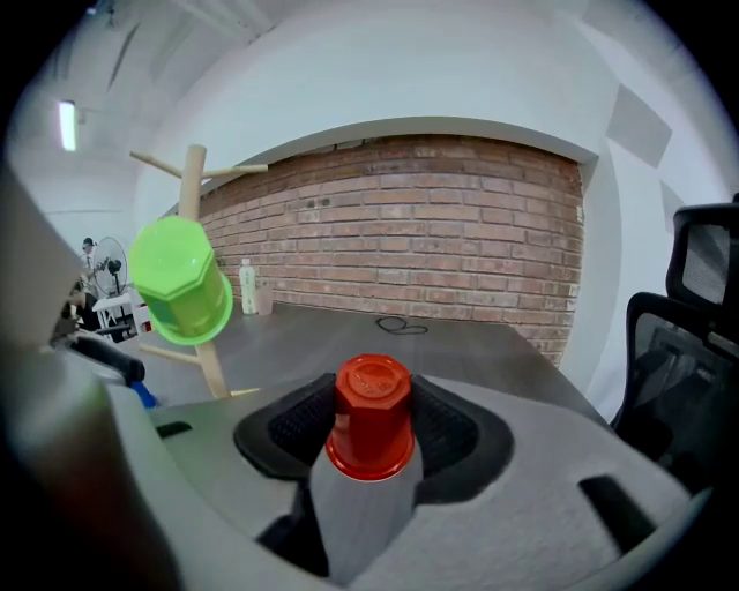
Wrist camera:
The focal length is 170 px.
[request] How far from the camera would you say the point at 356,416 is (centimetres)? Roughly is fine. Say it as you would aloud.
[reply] nine centimetres
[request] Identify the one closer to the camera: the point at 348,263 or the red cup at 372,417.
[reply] the red cup at 372,417
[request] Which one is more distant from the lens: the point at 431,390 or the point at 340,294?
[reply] the point at 340,294
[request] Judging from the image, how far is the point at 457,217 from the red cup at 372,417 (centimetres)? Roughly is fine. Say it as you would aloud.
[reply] sixty-four centimetres
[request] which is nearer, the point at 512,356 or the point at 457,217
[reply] the point at 512,356
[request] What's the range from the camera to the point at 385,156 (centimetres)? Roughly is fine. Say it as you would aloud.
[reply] fifty-seven centimetres
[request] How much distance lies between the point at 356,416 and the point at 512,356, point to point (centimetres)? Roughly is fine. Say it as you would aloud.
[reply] forty-seven centimetres
